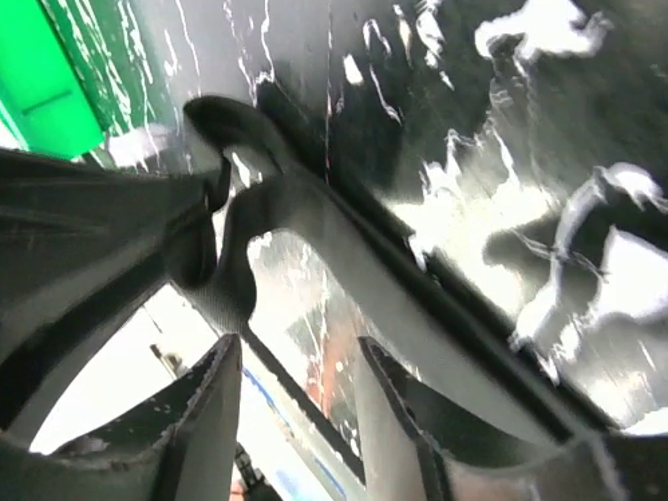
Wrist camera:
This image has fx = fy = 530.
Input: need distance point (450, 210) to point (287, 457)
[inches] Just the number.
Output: 18.8
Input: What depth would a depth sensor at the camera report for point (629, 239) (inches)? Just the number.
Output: 3.8
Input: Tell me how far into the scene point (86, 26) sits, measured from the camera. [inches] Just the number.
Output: 12.3
